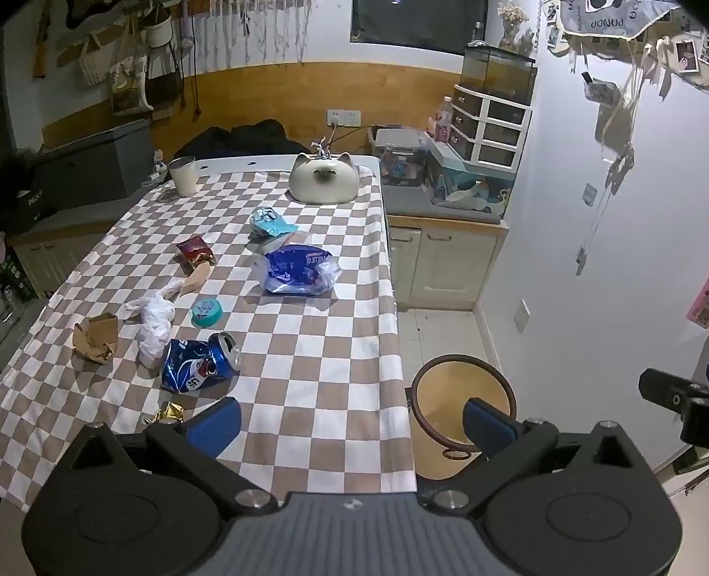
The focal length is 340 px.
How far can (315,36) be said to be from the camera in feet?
4.34

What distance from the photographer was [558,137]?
87.9 cm

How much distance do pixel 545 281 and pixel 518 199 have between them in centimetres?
39.4

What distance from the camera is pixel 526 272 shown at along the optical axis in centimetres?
113.9

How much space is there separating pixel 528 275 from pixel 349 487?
3.542 feet

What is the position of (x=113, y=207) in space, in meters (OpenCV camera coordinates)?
(-1.204, -0.440, 1.349)

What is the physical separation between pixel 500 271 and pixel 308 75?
1.32 m

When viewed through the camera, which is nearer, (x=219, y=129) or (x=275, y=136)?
(x=219, y=129)

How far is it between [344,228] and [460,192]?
2.494ft

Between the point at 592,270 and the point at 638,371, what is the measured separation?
314 mm

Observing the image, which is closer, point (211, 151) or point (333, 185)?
point (333, 185)

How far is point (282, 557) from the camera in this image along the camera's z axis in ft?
0.13

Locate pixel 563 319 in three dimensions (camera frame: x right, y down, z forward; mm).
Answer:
(636, 82, 881)

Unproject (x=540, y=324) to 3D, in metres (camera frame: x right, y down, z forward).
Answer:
(0.636, 0.111, 1.024)

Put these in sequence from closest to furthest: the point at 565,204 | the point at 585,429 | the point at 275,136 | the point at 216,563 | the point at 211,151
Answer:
the point at 216,563 → the point at 585,429 → the point at 565,204 → the point at 211,151 → the point at 275,136

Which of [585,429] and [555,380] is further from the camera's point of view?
[555,380]

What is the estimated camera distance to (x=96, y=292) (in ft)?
1.75

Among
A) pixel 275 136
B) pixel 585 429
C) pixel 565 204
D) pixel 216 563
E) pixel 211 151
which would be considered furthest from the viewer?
pixel 275 136

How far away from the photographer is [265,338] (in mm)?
470

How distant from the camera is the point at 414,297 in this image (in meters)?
1.58

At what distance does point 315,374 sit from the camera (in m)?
0.42

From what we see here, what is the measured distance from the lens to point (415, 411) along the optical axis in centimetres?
64.3

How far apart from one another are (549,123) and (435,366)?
0.93 m
